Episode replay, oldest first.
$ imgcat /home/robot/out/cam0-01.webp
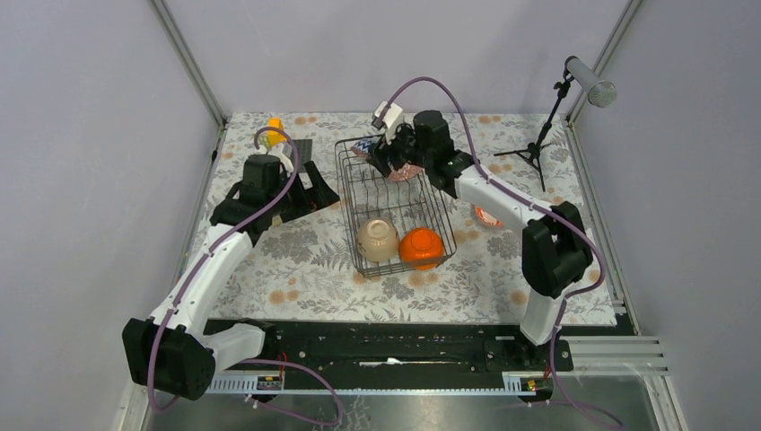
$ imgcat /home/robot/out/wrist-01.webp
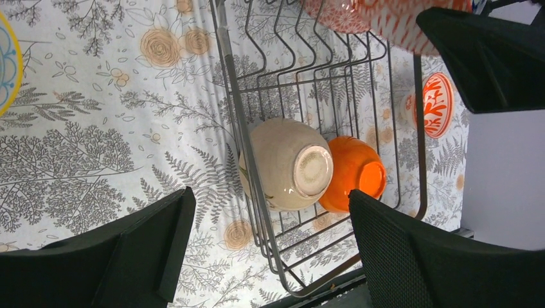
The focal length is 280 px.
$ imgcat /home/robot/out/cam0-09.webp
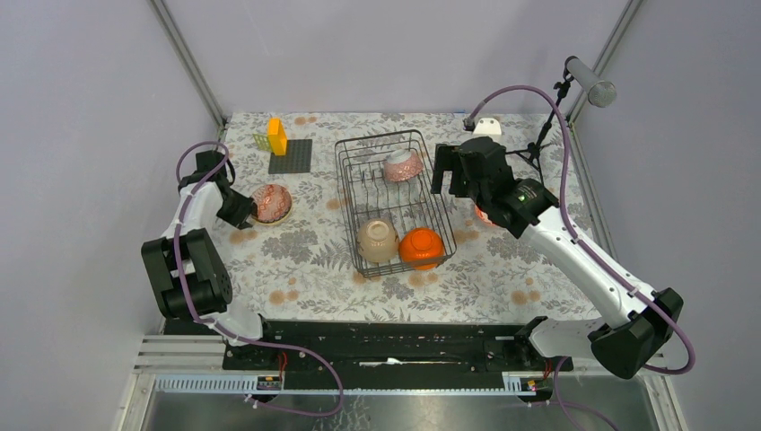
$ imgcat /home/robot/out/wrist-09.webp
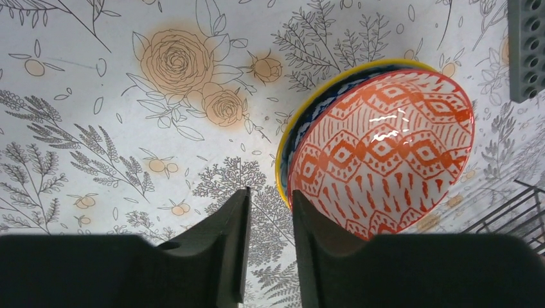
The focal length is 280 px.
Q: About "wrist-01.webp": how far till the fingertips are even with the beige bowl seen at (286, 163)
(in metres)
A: 0.098
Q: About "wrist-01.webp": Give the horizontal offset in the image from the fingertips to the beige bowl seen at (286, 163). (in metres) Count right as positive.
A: +0.015
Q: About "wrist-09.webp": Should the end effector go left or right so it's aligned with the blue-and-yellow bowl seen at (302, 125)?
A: right
